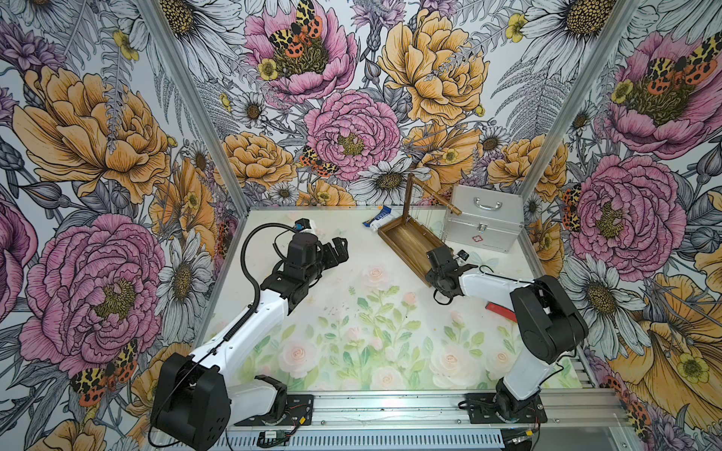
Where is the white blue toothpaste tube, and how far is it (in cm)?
(381, 218), 115.8 cm
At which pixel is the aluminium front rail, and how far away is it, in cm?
(380, 410), 76.9 cm
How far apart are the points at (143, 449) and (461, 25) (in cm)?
136.9
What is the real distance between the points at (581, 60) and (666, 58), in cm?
23.2
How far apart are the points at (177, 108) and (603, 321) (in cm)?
139.3
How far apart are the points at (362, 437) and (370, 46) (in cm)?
105.1
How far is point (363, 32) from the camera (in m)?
0.788
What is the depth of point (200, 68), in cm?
84.8
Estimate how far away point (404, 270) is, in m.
1.052
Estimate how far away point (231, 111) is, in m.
0.945
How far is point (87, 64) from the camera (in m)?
0.570
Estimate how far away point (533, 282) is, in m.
0.538
